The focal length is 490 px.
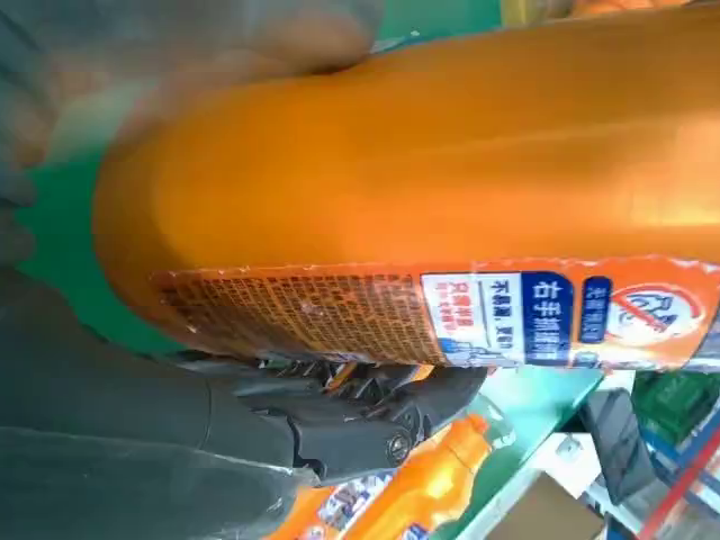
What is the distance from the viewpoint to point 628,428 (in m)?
0.861

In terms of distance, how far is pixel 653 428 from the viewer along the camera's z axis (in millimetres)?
2533

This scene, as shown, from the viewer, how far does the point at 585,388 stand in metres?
0.741

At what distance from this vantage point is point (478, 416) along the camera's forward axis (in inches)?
17.57

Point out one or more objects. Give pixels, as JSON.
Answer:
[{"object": "bottle", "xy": [475, 191]}]

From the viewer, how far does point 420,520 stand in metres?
0.402

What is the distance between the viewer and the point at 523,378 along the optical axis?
584 millimetres

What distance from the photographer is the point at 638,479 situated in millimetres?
831

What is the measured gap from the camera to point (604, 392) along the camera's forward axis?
2.684 feet
